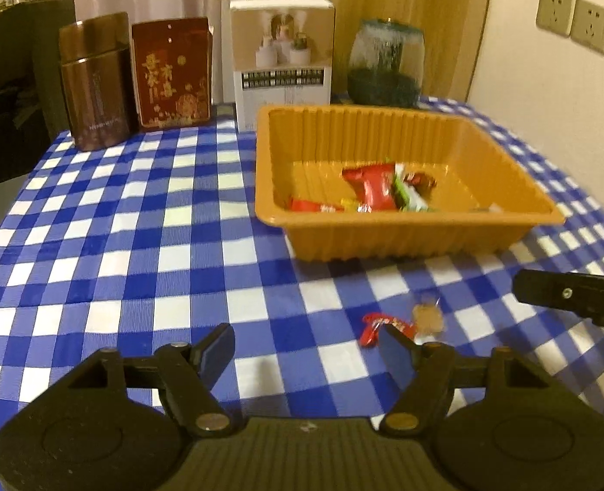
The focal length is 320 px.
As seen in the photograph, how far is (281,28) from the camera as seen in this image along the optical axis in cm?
34.2

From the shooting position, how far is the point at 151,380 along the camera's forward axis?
8.5cm

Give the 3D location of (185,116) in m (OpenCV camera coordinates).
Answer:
(-0.172, -0.190, 0.427)

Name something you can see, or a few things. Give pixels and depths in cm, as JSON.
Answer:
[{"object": "counter", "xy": [143, 245], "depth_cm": 26.2}]

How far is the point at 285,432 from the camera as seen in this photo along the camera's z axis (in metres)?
0.06

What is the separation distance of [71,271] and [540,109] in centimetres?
75.9

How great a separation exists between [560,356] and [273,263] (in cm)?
25.8

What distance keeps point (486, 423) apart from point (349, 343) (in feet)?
0.53

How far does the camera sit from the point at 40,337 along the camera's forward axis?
18.0 cm

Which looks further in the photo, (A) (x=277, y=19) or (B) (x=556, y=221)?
(A) (x=277, y=19)

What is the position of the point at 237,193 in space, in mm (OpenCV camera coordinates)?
(-67, -54, 327)

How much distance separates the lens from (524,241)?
295mm

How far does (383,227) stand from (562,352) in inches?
7.59

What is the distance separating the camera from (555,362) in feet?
0.62

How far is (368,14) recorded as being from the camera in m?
0.47

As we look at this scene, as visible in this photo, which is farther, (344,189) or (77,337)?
(344,189)

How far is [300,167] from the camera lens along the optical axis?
1.209 ft

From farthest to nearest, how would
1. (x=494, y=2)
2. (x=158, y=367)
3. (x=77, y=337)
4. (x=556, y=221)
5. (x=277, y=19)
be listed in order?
(x=494, y=2)
(x=277, y=19)
(x=556, y=221)
(x=77, y=337)
(x=158, y=367)
